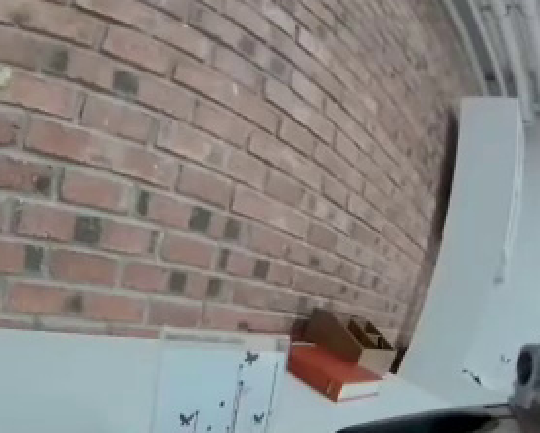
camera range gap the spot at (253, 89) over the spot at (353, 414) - 188 mm
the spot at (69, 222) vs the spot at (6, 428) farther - the spot at (69, 222)
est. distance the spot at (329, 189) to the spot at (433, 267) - 991 mm
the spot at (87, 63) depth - 383 mm
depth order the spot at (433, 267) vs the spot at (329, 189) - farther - the spot at (433, 267)
